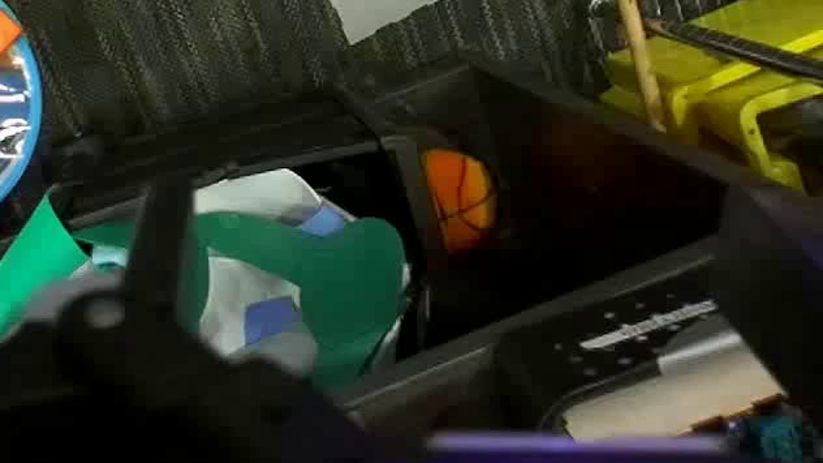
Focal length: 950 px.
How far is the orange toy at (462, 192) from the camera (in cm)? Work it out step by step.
Real size ~ 12.7 cm
Edges: (451, 151), (476, 244)
Apparent size = sqrt((476 - 451)**2 + (244 - 151)**2) = 96 px
Depth = focal length * real size / apparent size = 950 * 12.7 / 96 = 125.7 cm
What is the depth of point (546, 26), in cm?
153.1
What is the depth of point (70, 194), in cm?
104.3
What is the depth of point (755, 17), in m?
1.339
